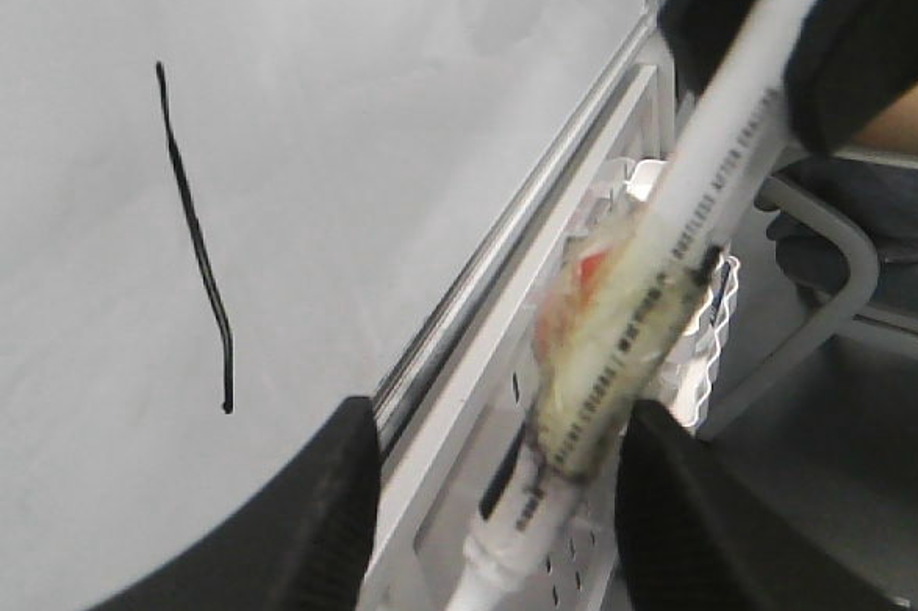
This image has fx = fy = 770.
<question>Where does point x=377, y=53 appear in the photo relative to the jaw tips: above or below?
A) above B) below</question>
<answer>A</answer>
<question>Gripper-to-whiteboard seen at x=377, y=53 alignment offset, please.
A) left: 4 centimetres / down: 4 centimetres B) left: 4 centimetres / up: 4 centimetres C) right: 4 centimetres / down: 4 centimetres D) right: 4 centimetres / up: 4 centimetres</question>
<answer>B</answer>
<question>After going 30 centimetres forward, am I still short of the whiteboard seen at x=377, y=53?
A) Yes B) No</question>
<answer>B</answer>
